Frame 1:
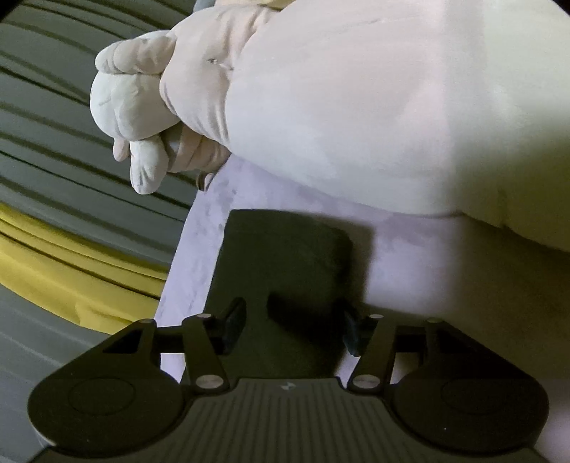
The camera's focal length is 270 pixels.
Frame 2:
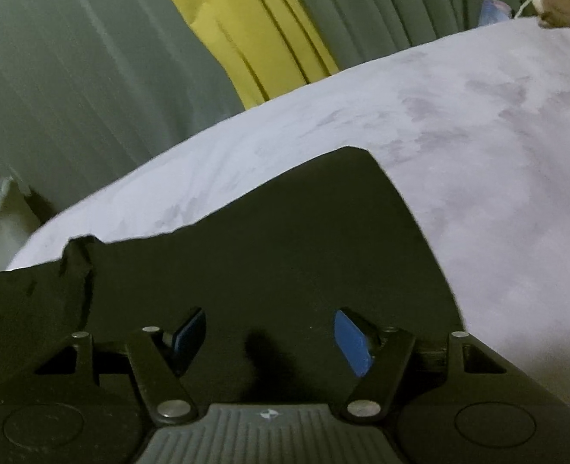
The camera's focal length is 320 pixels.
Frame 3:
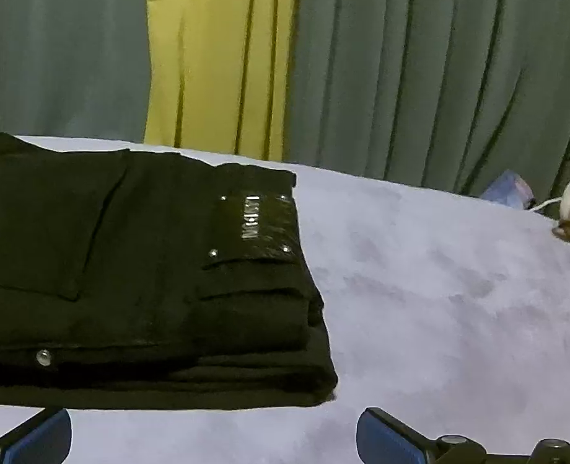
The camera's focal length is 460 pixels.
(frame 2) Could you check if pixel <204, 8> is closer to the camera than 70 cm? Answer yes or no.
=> no
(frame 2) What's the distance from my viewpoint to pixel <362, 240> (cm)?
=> 19.3
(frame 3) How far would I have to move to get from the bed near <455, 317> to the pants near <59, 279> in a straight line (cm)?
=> 29.6
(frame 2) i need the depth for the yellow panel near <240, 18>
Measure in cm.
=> 93.3
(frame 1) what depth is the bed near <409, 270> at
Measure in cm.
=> 13.2
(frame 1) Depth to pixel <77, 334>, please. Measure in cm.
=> 92.2
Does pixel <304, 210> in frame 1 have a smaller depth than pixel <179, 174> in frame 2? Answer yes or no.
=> yes
